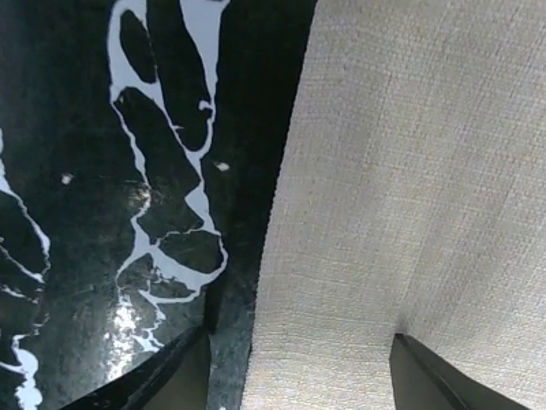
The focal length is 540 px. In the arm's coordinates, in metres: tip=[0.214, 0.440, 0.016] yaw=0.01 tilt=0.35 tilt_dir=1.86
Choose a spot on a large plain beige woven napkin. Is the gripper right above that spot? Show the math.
Large plain beige woven napkin: at (507, 181)
Going straight down, the gripper lands at: (297, 336)
Gap right in the image ≈ 0.050 m
Gap up in the image ≈ 0.047 m
Image right, in the arm's axes = (cos(yaw), sin(yaw)) = (cos(0.01), sin(0.01)) = (1.000, 0.010)
Image up, in the arm's axes = (-sin(yaw), cos(yaw)) = (-0.010, 1.000)
Move = gap right × image right + gap up × image up = 0.050 × (1.000, 0.010) + 0.047 × (-0.010, 1.000) = (0.050, 0.048) m
Target = tip + move = (0.214, 0.440) + (0.050, 0.048) = (0.264, 0.488) m
Distance to move = √(0.050² + 0.048²) = 0.069 m
Lined up (within 0.02 m)? 0.069 ≥ 0.02, so no
